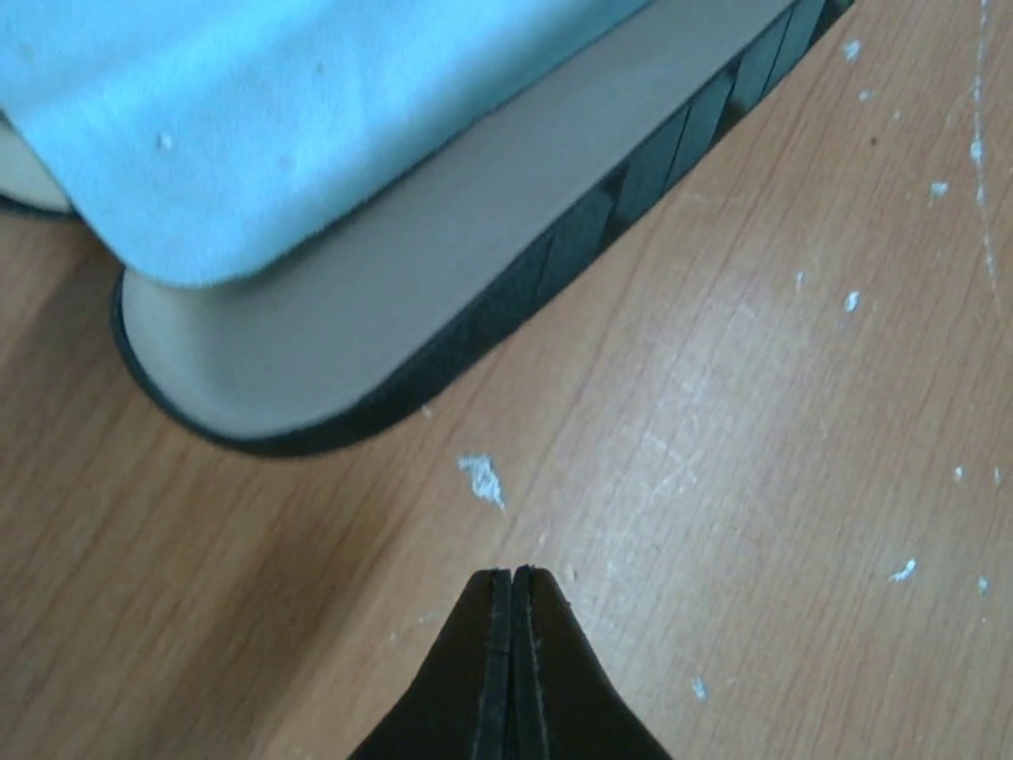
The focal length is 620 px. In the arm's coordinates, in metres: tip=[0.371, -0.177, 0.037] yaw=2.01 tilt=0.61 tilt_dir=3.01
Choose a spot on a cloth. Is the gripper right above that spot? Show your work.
Cloth: at (285, 111)
Spot straight below the gripper: (460, 569)
Gap right in the image ≈ -0.034 m
Gap up in the image ≈ 0.079 m
Image right, in the arm's axes = (cos(yaw), sin(yaw)) = (cos(2.01), sin(2.01)) = (-0.425, 0.905)
Image up, in the arm's axes = (-sin(yaw), cos(yaw)) = (-0.905, -0.425)
Move = gap right × image right + gap up × image up = -0.034 × (-0.425, 0.905) + 0.079 × (-0.905, -0.425) = (-0.057, -0.064) m
Target = tip + move = (0.371, -0.177) + (-0.057, -0.064) = (0.314, -0.241) m
Length of the move = √((-0.057)² + (-0.064)²) = 0.086 m
Lined up (within 0.02 m)? 0.086 ≥ 0.02, so no
